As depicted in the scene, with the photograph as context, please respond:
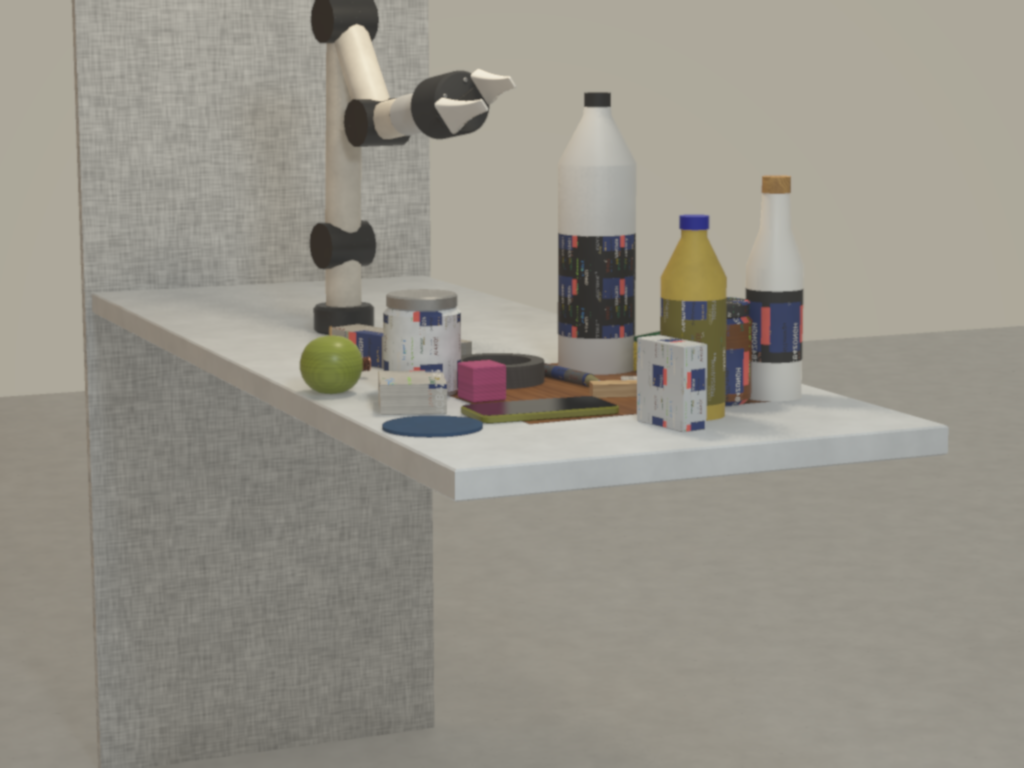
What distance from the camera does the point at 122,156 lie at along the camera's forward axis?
3.201 metres

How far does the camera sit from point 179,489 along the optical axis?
3.311m

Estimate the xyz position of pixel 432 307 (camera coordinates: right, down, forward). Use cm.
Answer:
(-8.3, -8.0, 229.7)

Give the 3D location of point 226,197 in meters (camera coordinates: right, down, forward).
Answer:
(-0.424, -0.277, 3.273)

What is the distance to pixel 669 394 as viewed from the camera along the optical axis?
83.92 inches

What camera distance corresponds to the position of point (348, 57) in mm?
2702

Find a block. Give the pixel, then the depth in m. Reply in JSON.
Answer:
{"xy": [613, 388], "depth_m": 2.316}

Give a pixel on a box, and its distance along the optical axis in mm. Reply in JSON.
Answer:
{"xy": [412, 392], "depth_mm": 2215}

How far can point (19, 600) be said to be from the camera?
4322 mm

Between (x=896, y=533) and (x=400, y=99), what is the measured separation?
253.8 centimetres

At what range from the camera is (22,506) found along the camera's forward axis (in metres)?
5.155

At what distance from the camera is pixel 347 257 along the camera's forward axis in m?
2.765

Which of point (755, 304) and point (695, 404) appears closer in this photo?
point (695, 404)

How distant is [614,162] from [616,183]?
0.023m

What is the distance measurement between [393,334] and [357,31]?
55.6 centimetres

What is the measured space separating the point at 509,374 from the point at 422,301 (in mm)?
138

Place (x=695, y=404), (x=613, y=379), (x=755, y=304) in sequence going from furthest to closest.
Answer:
(x=613, y=379), (x=755, y=304), (x=695, y=404)

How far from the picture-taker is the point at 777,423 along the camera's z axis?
2.167 meters

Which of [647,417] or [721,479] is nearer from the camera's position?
[647,417]
